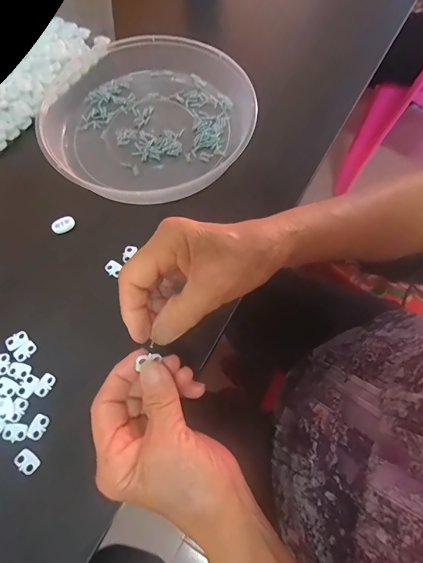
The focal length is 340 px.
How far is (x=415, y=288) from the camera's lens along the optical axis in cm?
65.2

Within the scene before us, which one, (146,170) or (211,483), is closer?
(211,483)

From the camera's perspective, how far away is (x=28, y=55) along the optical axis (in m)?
0.44

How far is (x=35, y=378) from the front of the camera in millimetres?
292

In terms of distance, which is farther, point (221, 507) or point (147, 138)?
point (147, 138)

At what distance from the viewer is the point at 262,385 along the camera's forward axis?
0.62 meters

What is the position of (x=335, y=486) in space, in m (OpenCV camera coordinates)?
(0.104, 0.171, 0.285)

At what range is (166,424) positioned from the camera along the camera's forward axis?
206mm

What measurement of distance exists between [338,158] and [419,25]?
482 millimetres

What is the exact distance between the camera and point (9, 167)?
0.41 metres

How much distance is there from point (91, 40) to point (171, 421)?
0.52 m

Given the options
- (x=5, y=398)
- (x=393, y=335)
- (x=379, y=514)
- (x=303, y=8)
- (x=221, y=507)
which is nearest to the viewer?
(x=221, y=507)

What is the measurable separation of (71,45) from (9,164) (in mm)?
188

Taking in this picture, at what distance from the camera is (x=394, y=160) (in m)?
1.42

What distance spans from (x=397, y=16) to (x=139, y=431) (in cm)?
79.5

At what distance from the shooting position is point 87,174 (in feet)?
1.26

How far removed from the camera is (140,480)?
195 millimetres

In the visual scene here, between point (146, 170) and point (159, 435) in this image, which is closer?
point (159, 435)

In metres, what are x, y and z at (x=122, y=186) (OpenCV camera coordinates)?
(-0.098, -0.104, 0.375)

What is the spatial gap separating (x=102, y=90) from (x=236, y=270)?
1.165 ft

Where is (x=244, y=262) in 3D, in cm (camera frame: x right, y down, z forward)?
(2.0, -1.2, 21.3)

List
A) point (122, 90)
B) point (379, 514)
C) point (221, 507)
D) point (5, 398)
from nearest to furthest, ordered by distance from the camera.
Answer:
point (221, 507) → point (379, 514) → point (5, 398) → point (122, 90)

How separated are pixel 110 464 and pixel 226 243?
14.8 centimetres
